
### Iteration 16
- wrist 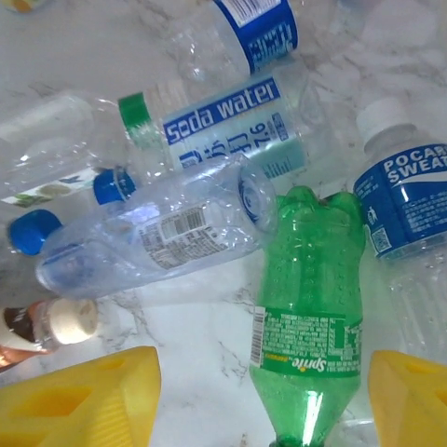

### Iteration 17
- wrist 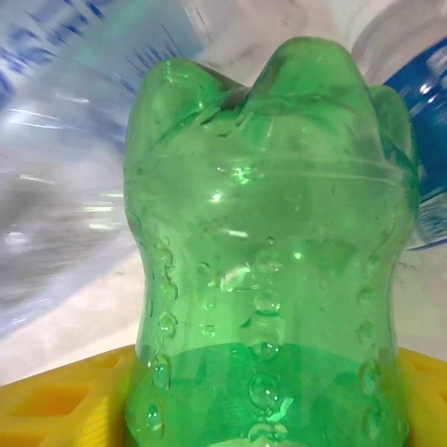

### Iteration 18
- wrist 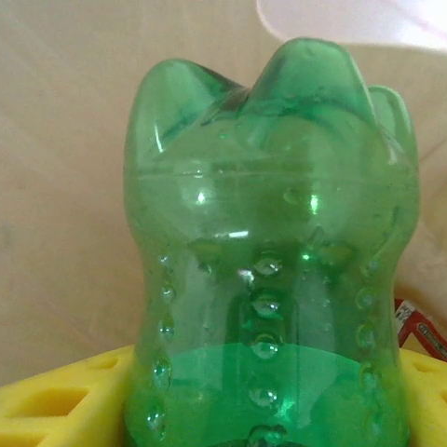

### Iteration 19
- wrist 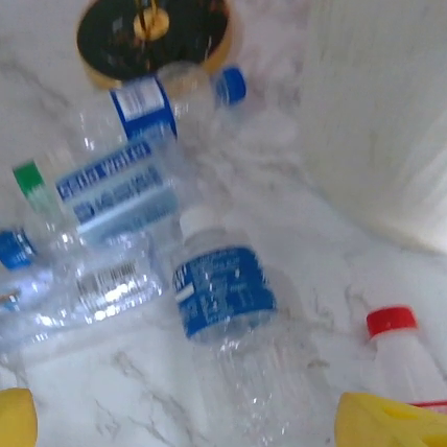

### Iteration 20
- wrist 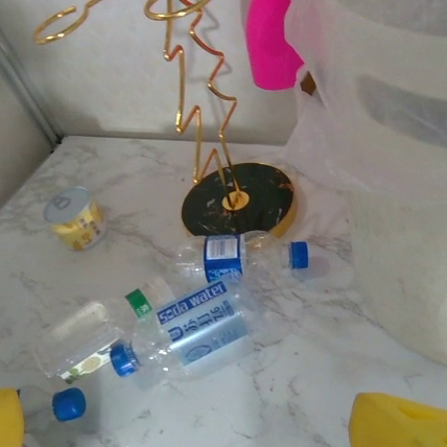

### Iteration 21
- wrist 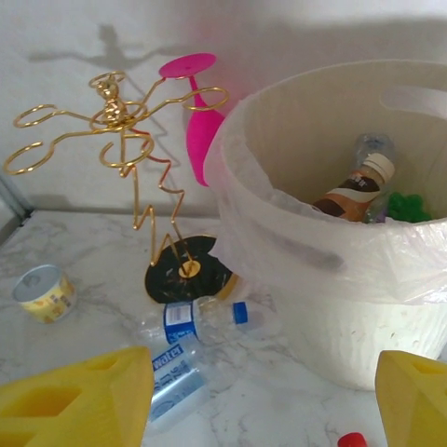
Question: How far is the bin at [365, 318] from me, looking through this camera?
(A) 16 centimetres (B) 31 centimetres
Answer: (B) 31 centimetres

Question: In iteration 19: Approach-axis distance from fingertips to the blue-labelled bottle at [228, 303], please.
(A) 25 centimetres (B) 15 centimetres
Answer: (B) 15 centimetres

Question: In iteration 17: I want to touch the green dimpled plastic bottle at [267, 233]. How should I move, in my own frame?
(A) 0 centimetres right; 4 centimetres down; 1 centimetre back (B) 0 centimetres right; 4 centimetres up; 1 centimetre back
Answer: (B) 0 centimetres right; 4 centimetres up; 1 centimetre back

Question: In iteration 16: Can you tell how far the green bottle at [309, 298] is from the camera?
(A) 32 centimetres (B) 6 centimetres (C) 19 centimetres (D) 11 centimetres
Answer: (C) 19 centimetres

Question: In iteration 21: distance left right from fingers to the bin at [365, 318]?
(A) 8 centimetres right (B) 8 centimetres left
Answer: (A) 8 centimetres right

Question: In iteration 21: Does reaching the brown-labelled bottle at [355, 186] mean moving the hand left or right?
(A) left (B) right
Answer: (B) right

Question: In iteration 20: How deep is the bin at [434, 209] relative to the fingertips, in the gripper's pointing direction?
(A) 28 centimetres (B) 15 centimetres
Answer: (B) 15 centimetres

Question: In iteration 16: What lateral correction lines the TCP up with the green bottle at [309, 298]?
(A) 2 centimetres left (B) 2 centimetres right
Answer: (B) 2 centimetres right

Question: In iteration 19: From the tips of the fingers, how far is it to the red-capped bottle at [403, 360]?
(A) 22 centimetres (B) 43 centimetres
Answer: (A) 22 centimetres

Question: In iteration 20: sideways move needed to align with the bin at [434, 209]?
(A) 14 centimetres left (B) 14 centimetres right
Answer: (B) 14 centimetres right

